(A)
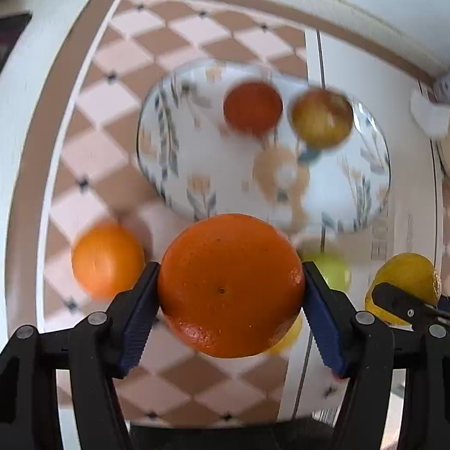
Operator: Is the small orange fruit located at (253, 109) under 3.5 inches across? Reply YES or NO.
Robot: YES.
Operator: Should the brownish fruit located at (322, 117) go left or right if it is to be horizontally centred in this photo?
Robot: left
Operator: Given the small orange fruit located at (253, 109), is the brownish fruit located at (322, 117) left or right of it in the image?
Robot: right
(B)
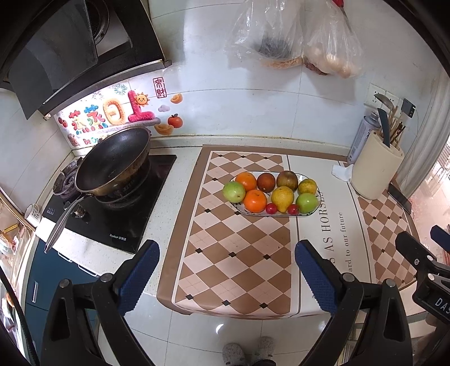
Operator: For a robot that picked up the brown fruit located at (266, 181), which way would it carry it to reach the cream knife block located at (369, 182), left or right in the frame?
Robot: right
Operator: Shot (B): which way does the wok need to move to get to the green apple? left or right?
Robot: right
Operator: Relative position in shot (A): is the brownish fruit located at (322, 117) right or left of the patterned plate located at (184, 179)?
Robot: right
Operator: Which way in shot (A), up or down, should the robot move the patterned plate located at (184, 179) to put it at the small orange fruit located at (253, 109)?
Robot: up
